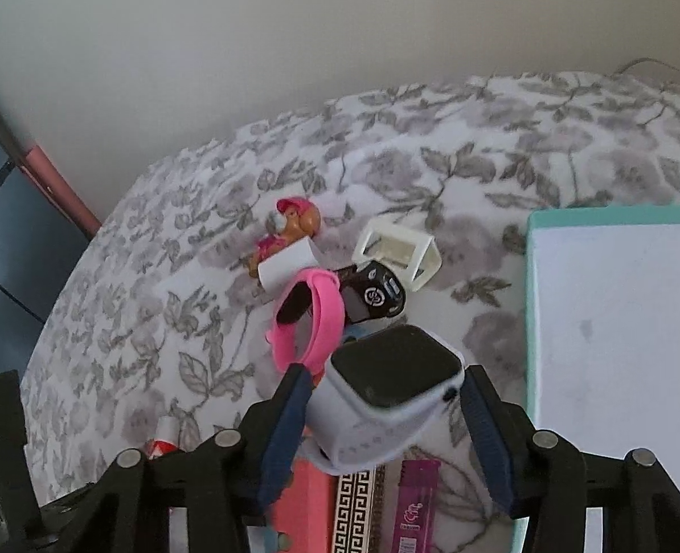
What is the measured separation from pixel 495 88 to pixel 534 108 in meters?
0.068

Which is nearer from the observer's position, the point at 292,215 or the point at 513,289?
the point at 513,289

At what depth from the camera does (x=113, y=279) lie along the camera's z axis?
0.473 m

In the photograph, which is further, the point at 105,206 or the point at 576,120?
the point at 105,206

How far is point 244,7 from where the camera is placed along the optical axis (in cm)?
41.0

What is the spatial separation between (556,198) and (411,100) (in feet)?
0.791

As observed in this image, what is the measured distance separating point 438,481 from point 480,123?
1.007ft

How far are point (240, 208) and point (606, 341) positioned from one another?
0.377m

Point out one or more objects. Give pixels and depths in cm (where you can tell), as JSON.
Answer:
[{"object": "magenta lighter", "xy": [413, 533], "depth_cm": 13.3}, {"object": "coral case", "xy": [298, 533], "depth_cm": 14.5}, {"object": "pink watch", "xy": [312, 328]}, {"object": "white smartwatch", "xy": [396, 373], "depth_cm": 10.3}, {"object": "toy dog", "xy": [290, 225], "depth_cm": 28.0}, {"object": "patterned lighter", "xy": [355, 521], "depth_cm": 14.4}]

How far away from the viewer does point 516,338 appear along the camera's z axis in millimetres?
177

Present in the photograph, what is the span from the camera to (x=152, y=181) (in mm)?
669

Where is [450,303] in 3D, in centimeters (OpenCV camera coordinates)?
(6.8, 1.7, 21.0)

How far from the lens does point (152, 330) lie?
1.100 ft

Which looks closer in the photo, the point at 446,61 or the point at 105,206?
the point at 446,61

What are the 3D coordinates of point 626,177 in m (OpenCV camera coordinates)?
(0.215, -0.078, 0.193)

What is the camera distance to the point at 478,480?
5.65 inches

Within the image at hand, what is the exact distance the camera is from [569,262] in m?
0.181

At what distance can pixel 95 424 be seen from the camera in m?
0.298
